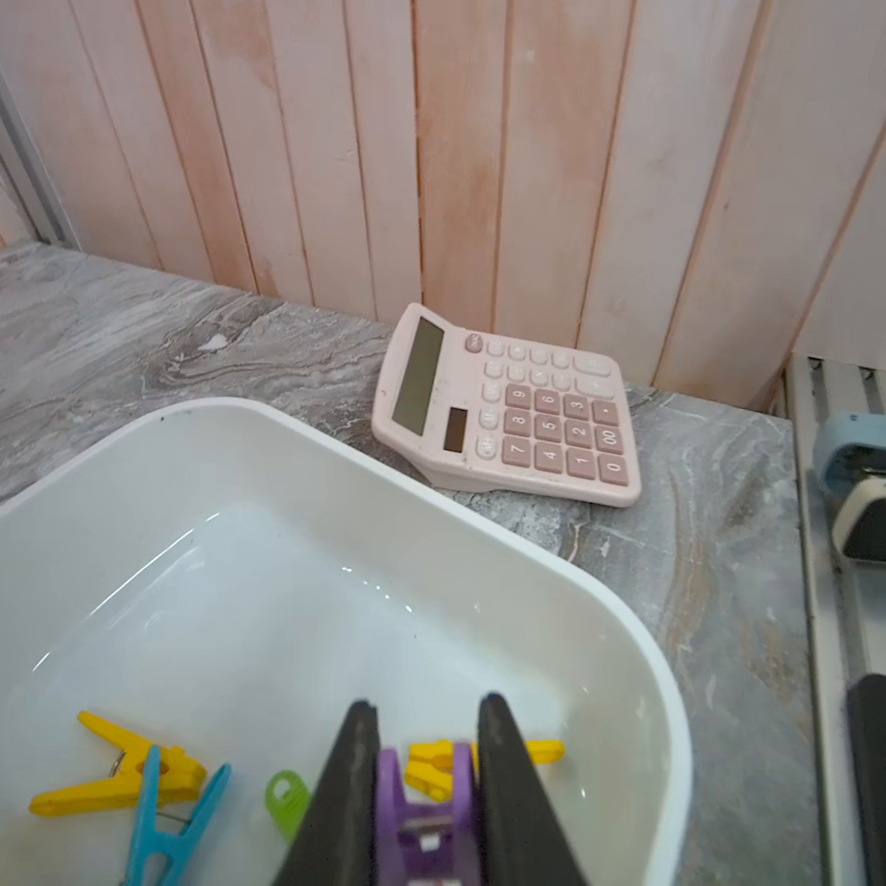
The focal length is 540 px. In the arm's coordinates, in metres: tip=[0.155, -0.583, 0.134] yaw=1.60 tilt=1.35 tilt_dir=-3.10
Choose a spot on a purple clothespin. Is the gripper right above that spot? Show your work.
Purple clothespin: at (428, 815)
Spot straight below the gripper: below the picture
Offset right in the picture ≈ -0.001 m
Offset up in the picture ≈ -0.014 m (as if seen from straight overhead; perspective puts the point's pixel above the landing spot)
Picture right, in the arm's axes = (cos(yaw), sin(yaw)) = (cos(1.60), sin(1.60)) = (-0.029, 1.000)
Picture up, in the arm's axes = (-sin(yaw), cos(yaw)) = (-1.000, -0.029)
Move = offset right × picture right + offset up × picture up = -0.001 × (-0.029, 1.000) + (-0.014) × (-1.000, -0.029) = (0.014, -0.001) m
New position = tip + move = (0.155, -0.583) + (0.014, -0.001) = (0.169, -0.584) m
Length of the move = √(0.014² + (-0.001)²) = 0.014 m
Lined up (within 0.02 m)? 0.014 < 0.02, so yes
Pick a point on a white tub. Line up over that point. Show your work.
White tub: at (428, 497)
Spot straight below the gripper: below the picture
Offset right in the picture ≈ -0.004 m
Offset up in the picture ≈ 0.099 m
Picture right, in the arm's axes = (cos(yaw), sin(yaw)) = (cos(1.60), sin(1.60)) = (-0.029, 1.000)
Picture up, in the arm's axes = (-sin(yaw), cos(yaw)) = (-1.000, -0.029)
Move = offset right × picture right + offset up × picture up = -0.004 × (-0.029, 1.000) + 0.099 × (-1.000, -0.029) = (-0.099, -0.007) m
New position = tip + move = (0.155, -0.583) + (-0.099, -0.007) = (0.056, -0.590) m
Length of the move = √((-0.099)² + (-0.007)²) = 0.099 m
Lined up before the move (within 0.02 m)? 0.099 ≥ 0.02, so no
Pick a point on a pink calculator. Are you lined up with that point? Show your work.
Pink calculator: at (510, 414)
Spot straight below the gripper: below the picture
Offset right in the picture ≈ 0.040 m
Offset up in the picture ≈ 0.195 m
Picture right, in the arm's axes = (cos(yaw), sin(yaw)) = (cos(1.60), sin(1.60)) = (-0.029, 1.000)
Picture up, in the arm's axes = (-sin(yaw), cos(yaw)) = (-1.000, -0.029)
Move = offset right × picture right + offset up × picture up = 0.040 × (-0.029, 1.000) + 0.195 × (-1.000, -0.029) = (-0.196, 0.034) m
New position = tip + move = (0.155, -0.583) + (-0.196, 0.034) = (-0.041, -0.549) m
Length of the move = √((-0.196)² + 0.034²) = 0.199 m
Lined up (within 0.02 m)? 0.199 ≥ 0.02, so no
